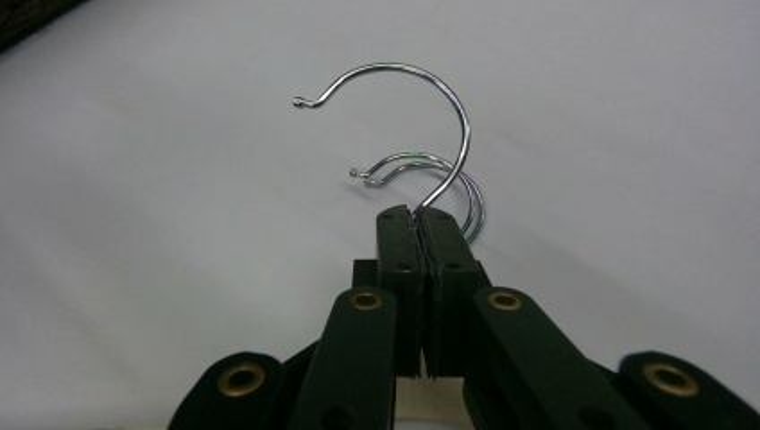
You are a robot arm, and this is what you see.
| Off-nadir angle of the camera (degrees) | 28 |
